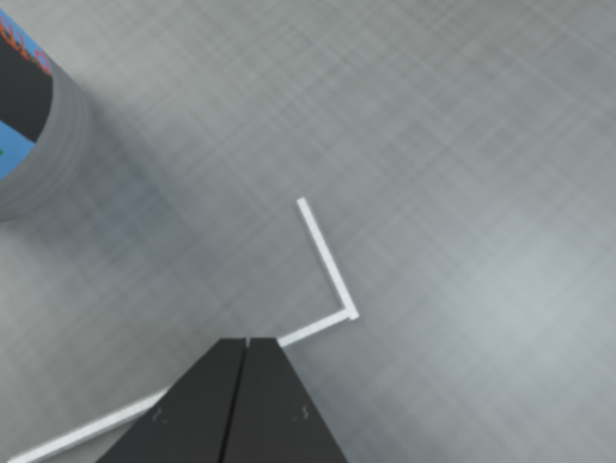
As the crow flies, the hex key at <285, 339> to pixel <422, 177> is 4.5 centimeters.
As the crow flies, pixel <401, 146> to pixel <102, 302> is 7.3 centimeters.
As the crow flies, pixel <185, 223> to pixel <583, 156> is 8.6 centimeters.
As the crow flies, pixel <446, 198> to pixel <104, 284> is 7.6 centimeters.
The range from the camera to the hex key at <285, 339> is 8.8 centimeters.
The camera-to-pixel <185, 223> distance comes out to 10.0 centimeters.
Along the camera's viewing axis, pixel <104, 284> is 9.8 centimeters out.
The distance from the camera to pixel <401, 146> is 9.9 centimeters.
